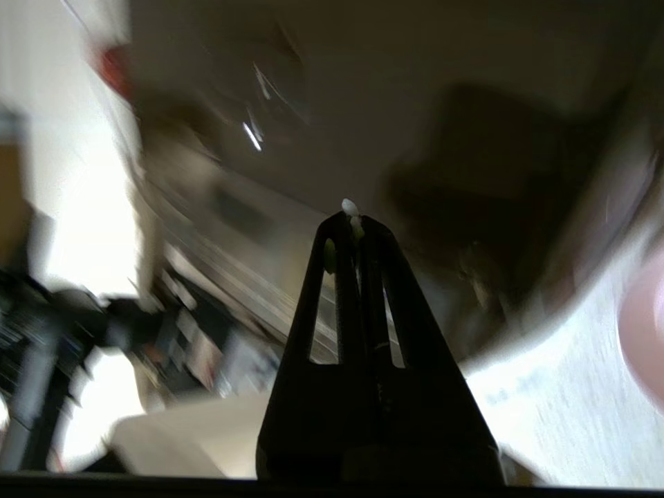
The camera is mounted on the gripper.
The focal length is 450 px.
Taking 140 mm as the threshold, is the surface at 218,443 beyond it from the camera? Return JSON.

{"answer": true}

Taking 600 mm as the threshold, is the surface at 133,447 beyond it from the camera? Return JSON.

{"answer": false}

Taking 300 mm as the threshold, is the surface at 74,86 beyond it from the camera? Return JSON.

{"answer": true}

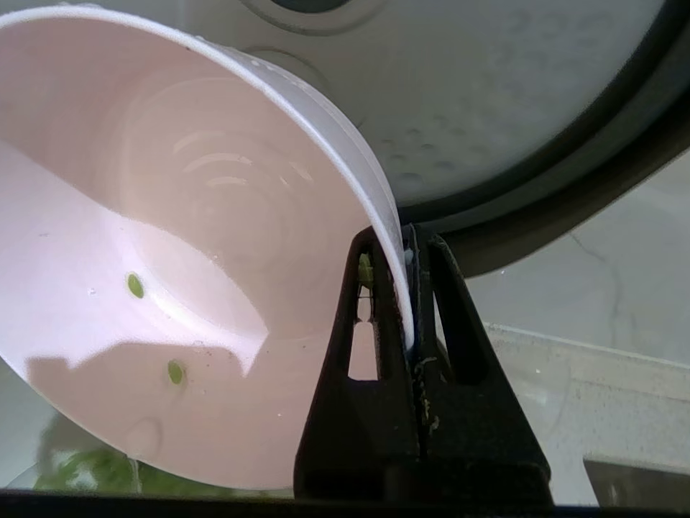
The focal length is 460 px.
Taking 300 mm as the threshold, is the surface at 2,146 beyond it from the camera? Return JSON.

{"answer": false}

Taking 70 mm as the threshold, is the surface at 3,287 beyond it from the camera? Return JSON.

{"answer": true}

Taking 260 mm as the threshold, is the surface at 617,483 beyond it from the camera? Return JSON.

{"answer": true}

